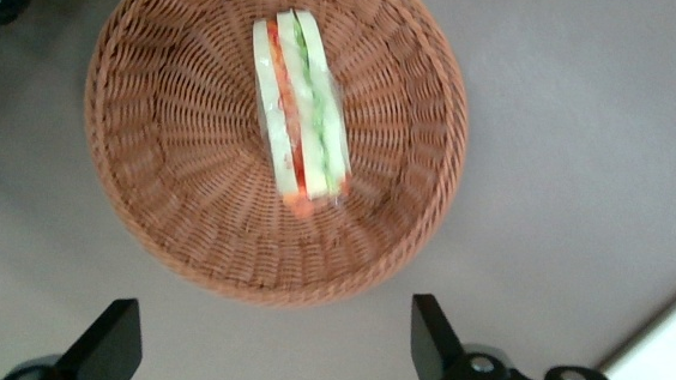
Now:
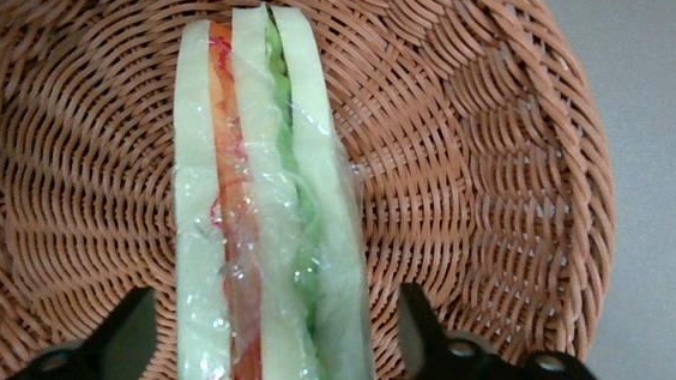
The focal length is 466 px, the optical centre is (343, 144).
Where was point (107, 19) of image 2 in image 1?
[210, 23]
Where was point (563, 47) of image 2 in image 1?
[433, 24]
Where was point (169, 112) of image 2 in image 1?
[246, 68]
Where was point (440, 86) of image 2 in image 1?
[386, 46]
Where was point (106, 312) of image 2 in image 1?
[216, 179]
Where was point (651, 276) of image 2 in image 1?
[516, 146]
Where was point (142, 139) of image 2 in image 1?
[232, 84]
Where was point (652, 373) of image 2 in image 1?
[522, 203]
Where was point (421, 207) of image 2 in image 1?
[380, 112]
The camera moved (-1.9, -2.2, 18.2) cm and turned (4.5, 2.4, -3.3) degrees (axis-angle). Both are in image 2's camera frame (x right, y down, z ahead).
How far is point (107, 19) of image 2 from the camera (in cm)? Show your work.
Match in image 1: (210, 23)
Lens distortion: small
Corrected for the turn = (210, 23) rotated by (-4.5, -2.4, 3.3) degrees = (197, 52)
Disparity in x = 197 - 107 = 90 px
Pixels from centre = 197 - 343 = -146 px
Depth = (focal length · move right - pixels from centre · move ahead) / disparity = (466 · (-1.9) - (-146) · 18.2) / 90 = (-885.4 - (-2657.2)) / 90 = 1771.8 / 90 = 19.7 cm
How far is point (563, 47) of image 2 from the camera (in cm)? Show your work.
Match in image 1: (433, 24)
Lens distortion: small
Corrected for the turn = (433, 24) rotated by (-4.5, -2.4, 3.3) degrees = (417, 68)
Disparity in x = 417 - 563 = -146 px
Pixels from centre = 417 - 343 = 74 px
Depth = (focal length · move right - pixels from centre · move ahead) / disparity = (466 · (-1.9) - 74 · 18.2) / (-146) = (-885.4 - 1346.8) / (-146) = -2232.2 / (-146) = 15.3 cm
